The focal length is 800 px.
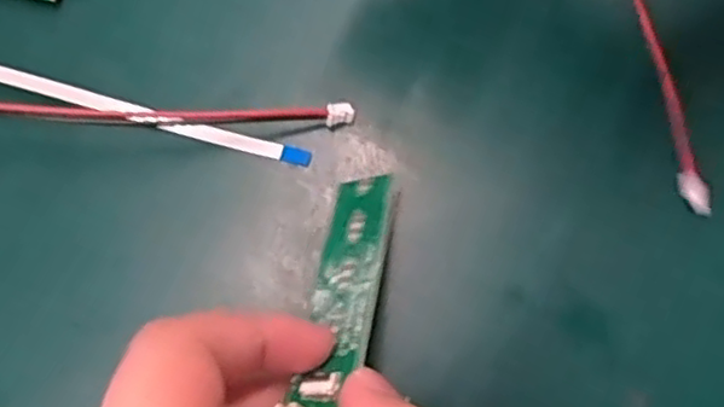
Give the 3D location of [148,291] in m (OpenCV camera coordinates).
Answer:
(-0.056, 0.023, 0.211)

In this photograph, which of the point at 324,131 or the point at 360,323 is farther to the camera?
the point at 324,131

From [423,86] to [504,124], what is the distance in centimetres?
2.5

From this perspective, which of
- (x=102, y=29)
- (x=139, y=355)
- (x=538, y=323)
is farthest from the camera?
(x=102, y=29)

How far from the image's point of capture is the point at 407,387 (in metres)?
0.20

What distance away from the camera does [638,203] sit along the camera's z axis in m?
0.22

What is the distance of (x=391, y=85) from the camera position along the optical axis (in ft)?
0.74

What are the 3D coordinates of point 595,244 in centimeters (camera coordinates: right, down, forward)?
(6.4, 1.1, 21.6)

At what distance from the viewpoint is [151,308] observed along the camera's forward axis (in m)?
0.21

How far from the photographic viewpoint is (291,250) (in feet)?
0.70

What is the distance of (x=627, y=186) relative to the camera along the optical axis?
0.22 meters

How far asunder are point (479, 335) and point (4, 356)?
122 millimetres

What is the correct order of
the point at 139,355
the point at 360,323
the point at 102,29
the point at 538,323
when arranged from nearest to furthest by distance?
1. the point at 139,355
2. the point at 360,323
3. the point at 538,323
4. the point at 102,29

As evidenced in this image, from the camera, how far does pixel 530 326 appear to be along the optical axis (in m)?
0.21

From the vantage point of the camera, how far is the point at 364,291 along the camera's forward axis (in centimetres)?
18.8

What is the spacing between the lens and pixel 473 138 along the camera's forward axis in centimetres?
22.3

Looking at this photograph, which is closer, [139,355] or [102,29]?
[139,355]

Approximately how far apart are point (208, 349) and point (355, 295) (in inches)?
1.89

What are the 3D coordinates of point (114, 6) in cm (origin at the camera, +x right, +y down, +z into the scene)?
(-7.1, -5.6, 23.3)

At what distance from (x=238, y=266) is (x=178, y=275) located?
16 millimetres

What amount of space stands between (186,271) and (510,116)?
9.9cm

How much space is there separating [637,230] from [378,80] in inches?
3.27

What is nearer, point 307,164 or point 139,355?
point 139,355
